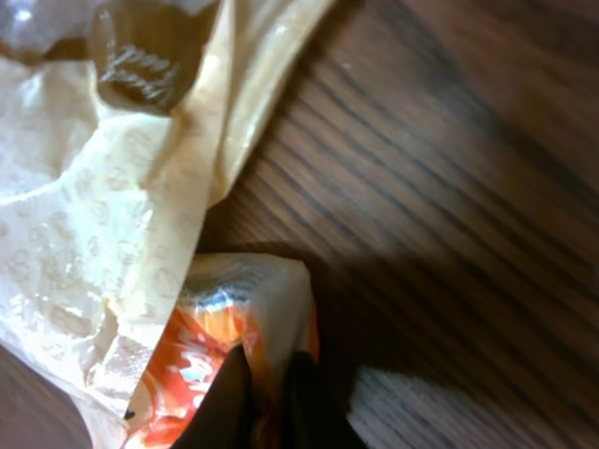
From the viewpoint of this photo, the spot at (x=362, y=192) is nine centimetres away.
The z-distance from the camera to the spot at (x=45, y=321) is eight centimetres.
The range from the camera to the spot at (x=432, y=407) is nine centimetres.
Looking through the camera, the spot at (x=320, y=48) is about eight centimetres away.
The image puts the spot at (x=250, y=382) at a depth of eight centimetres.
